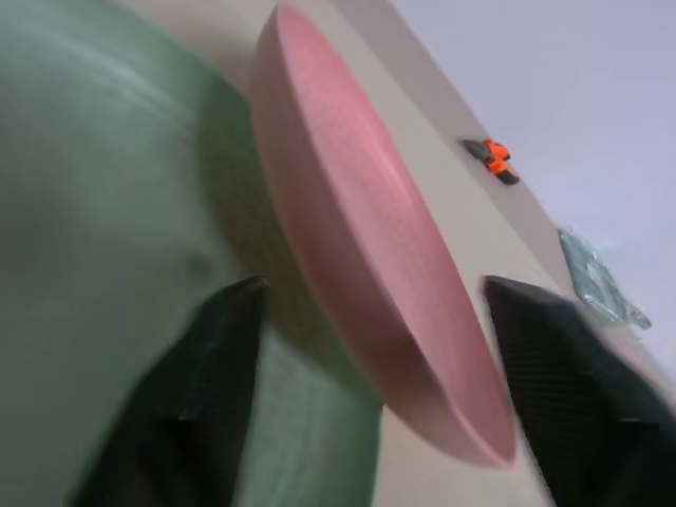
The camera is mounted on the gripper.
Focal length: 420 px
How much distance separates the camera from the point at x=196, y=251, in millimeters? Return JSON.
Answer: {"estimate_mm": 138}
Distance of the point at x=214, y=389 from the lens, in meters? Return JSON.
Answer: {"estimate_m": 0.066}
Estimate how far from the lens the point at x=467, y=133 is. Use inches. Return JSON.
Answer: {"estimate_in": 21.0}
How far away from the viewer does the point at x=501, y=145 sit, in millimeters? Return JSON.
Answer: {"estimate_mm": 566}
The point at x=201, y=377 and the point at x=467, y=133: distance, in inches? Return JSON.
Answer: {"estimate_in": 21.0}
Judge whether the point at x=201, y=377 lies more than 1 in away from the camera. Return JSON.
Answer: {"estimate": true}
